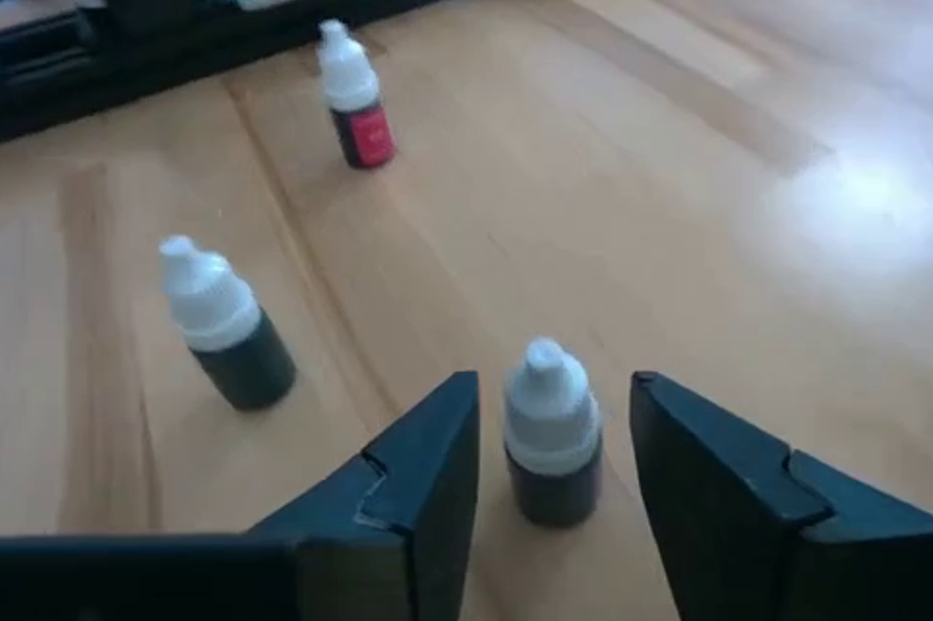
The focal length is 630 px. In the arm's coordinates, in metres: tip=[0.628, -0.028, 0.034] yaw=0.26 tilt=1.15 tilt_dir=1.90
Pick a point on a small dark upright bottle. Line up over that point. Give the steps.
Small dark upright bottle: pixel (554, 434)
Spot straight below the gripper: (570, 408)
Offset right in the image ~ -0.003 m
Offset up in the image ~ -0.004 m
Image right, in the arm's axes = (cos(yaw), sin(yaw)) = (cos(0.26), sin(0.26)) = (0.966, 0.257)
Image up, in the arm's axes = (-sin(yaw), cos(yaw)) = (-0.257, 0.966)
Move = offset right * image right + offset up * image up = -0.003 * (0.966, 0.257) + (-0.004) * (-0.257, 0.966) = (-0.002, -0.005) m
Target = tip + move = (0.628, -0.028) + (-0.002, -0.005) = (0.626, -0.033) m
Distance to move = sqrt((-0.002)**2 + (-0.005)**2) = 0.005 m
Lined up to begin with (within 0.02 m)? 0.005 < 0.02, so yes
